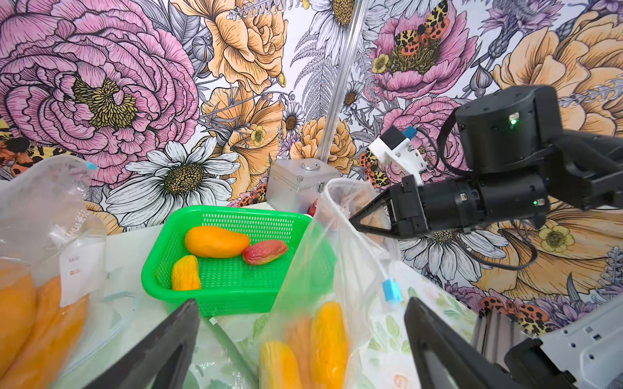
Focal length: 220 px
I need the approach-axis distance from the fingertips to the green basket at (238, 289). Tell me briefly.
Roughly 7.9 inches.
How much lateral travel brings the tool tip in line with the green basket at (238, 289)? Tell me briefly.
From here, 4.5 inches to the left.
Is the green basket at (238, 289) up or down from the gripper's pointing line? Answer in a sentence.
Move down.
